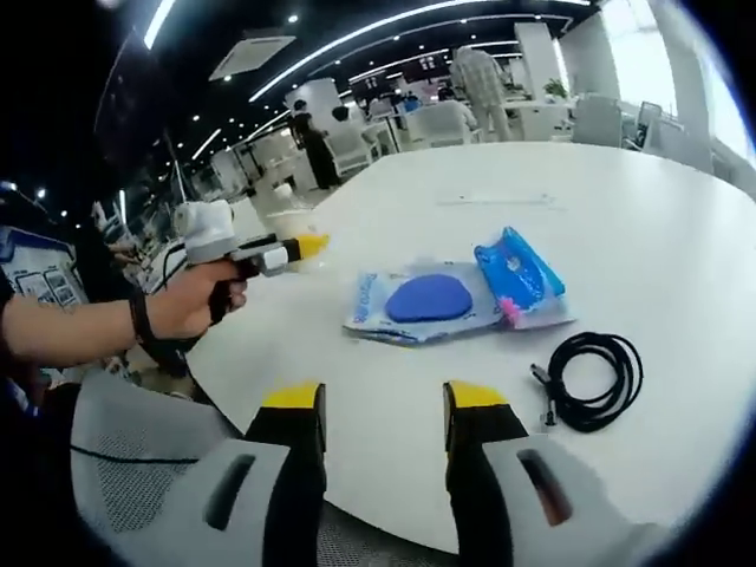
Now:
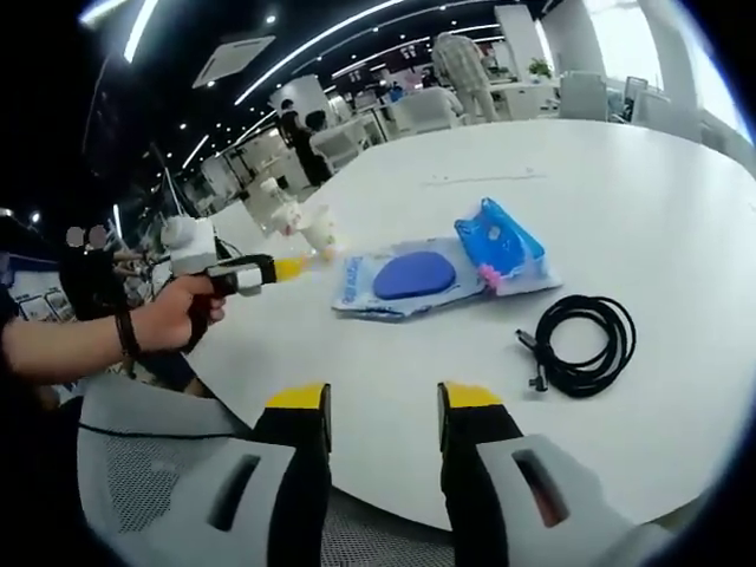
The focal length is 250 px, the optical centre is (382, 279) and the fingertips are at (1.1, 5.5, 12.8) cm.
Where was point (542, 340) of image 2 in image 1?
[555, 376]
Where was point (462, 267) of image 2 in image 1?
[479, 295]
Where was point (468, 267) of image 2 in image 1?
[485, 296]
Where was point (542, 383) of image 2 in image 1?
[552, 418]
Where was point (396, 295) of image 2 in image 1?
[410, 319]
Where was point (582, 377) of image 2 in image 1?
[590, 413]
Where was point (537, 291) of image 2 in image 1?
[552, 325]
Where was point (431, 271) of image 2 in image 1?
[448, 296]
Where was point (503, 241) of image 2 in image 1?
[522, 273]
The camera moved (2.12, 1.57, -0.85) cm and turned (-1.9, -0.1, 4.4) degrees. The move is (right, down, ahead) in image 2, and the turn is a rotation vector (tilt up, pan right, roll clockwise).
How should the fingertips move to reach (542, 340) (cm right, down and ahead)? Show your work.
Match in image 1: (555, 376)
Lens distortion: too large to triangulate
Depth by eye ≈ 19.1 cm
Right of the camera ≈ 14.7 cm
Down from the camera ≈ 5.6 cm
Offset = (right, down, depth) - fingertips = (14.7, 5.6, 19.1) - (1.1, 5.5, 12.8) = (13.6, 0.1, 6.3) cm
If I closed now, would that point be between the fingertips? no
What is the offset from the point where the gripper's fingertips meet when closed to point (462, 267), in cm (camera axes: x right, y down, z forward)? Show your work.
Match in image 1: (479, 295)
Lens distortion: too large to triangulate
Depth by eye ≈ 30.5 cm
Right of the camera ≈ 10.1 cm
Down from the camera ≈ -1.6 cm
Offset = (right, down, depth) - fingertips = (10.1, -1.6, 30.5) - (1.1, 5.5, 12.8) = (9.0, -7.1, 17.7) cm
If I closed now, would that point be between the fingertips? no
